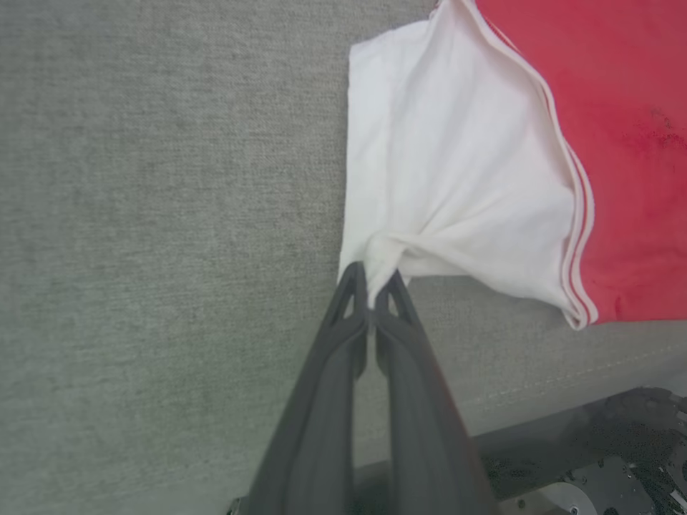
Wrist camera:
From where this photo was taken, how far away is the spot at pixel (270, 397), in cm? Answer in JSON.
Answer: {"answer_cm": 13.1}
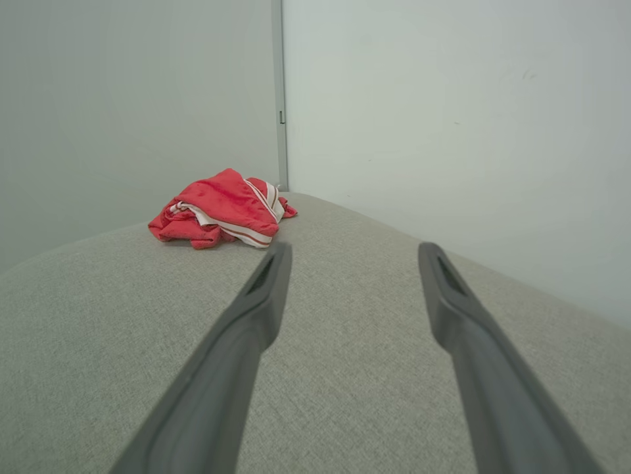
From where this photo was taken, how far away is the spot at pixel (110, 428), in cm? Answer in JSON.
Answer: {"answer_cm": 23.6}
